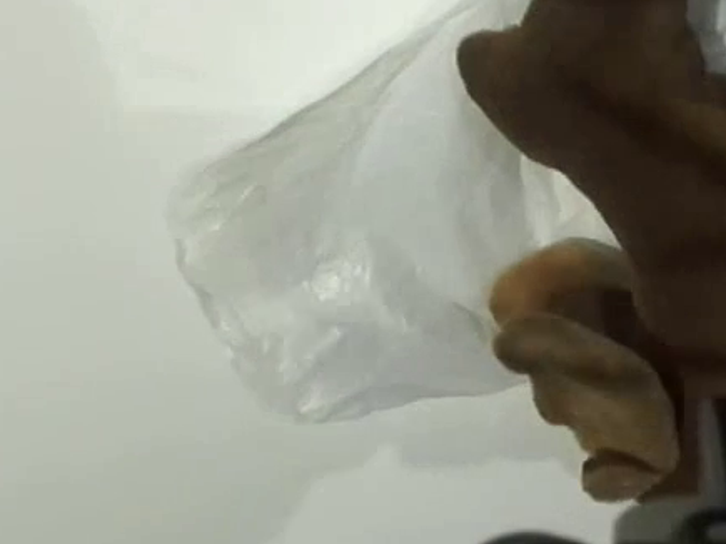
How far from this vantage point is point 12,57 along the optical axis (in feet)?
1.285

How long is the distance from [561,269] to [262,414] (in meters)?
0.121

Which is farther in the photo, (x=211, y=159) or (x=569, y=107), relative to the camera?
(x=211, y=159)

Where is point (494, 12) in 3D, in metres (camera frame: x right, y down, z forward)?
(0.037, -0.073, 0.347)

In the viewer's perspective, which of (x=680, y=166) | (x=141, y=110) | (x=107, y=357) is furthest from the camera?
(x=107, y=357)

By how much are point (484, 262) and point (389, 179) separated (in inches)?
1.45

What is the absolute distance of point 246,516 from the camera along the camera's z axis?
43.5cm

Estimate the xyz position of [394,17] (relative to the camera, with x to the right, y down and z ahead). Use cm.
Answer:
(1.0, -7.2, 35.7)

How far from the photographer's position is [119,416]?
43.1cm

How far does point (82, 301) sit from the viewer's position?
417mm

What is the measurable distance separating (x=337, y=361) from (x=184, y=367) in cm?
6.2

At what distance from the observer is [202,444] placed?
42.8 cm

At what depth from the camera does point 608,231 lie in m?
0.350

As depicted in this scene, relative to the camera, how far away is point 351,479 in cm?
42.0

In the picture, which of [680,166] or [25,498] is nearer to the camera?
[680,166]

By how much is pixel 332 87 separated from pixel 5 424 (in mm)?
167

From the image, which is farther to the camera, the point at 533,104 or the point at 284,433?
the point at 284,433

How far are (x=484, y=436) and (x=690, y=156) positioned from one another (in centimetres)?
14.1

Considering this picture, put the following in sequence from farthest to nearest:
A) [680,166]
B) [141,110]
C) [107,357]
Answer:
[107,357]
[141,110]
[680,166]

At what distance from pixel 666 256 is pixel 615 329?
0.047m

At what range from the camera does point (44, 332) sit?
0.425 m

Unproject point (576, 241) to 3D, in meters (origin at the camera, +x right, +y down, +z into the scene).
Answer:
(0.062, -0.009, 0.352)

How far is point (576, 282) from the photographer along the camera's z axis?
13.78 inches
